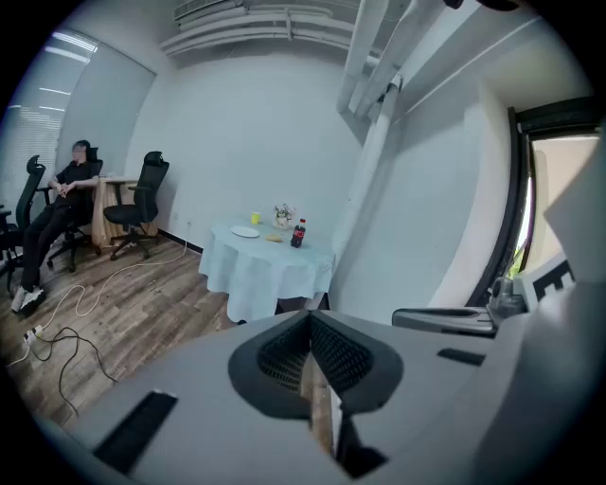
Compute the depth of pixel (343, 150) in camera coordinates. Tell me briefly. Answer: In this image, the depth of pixel (343, 150) is roughly 49.2 in.
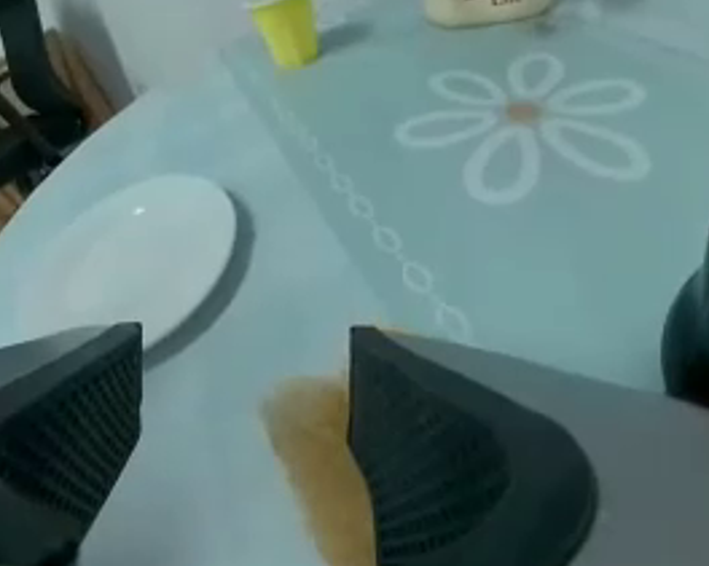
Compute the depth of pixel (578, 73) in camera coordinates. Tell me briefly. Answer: In this image, the depth of pixel (578, 73) is roughly 9.9 in.
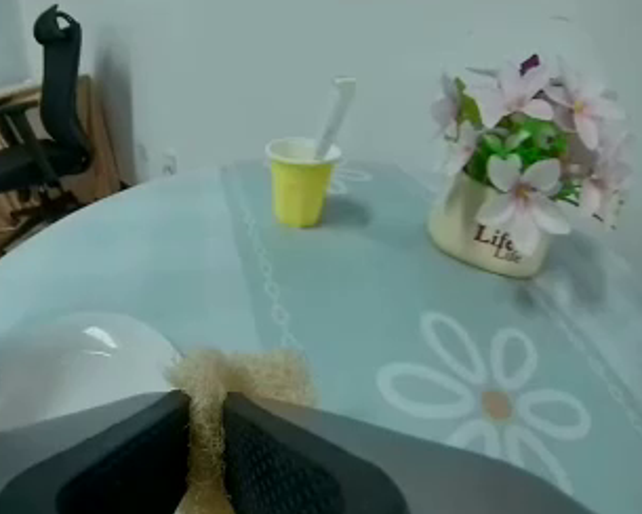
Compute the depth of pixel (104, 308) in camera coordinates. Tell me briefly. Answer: In this image, the depth of pixel (104, 308) is roughly 8.0 in.
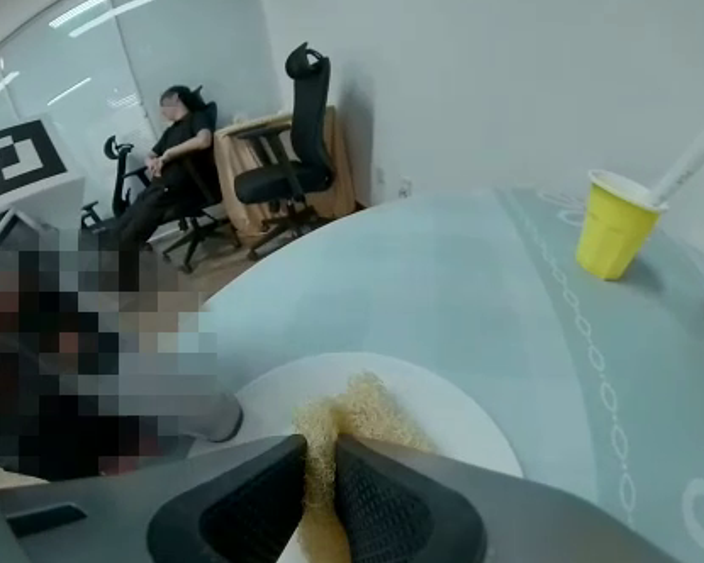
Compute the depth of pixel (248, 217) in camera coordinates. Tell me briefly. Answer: In this image, the depth of pixel (248, 217) is roughly 67.3 in.
